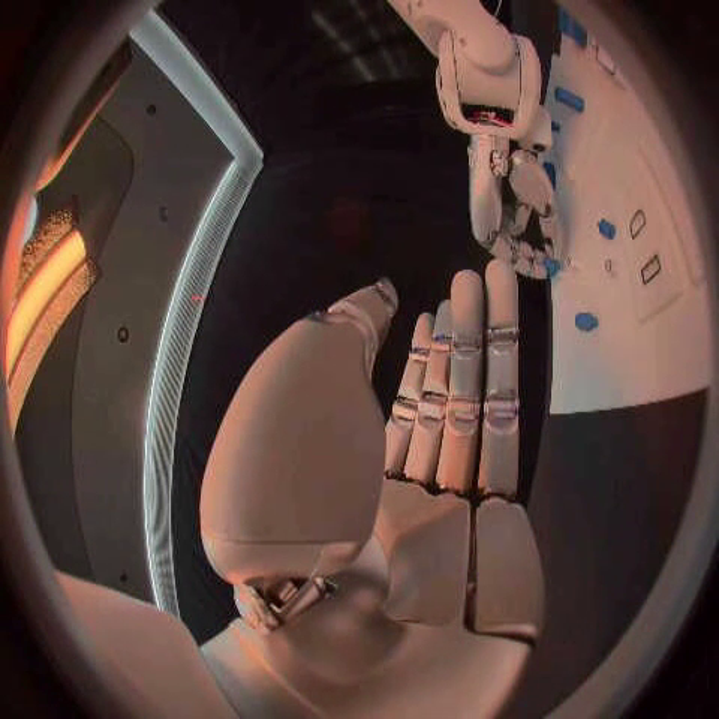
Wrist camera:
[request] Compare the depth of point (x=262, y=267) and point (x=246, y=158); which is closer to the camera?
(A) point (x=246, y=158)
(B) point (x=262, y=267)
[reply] B
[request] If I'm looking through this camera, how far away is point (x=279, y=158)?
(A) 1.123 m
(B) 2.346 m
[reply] A
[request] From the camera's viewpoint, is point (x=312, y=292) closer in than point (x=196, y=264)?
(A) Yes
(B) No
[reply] A
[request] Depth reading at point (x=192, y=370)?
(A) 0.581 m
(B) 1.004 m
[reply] B
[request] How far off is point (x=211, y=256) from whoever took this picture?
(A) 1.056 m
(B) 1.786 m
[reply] A
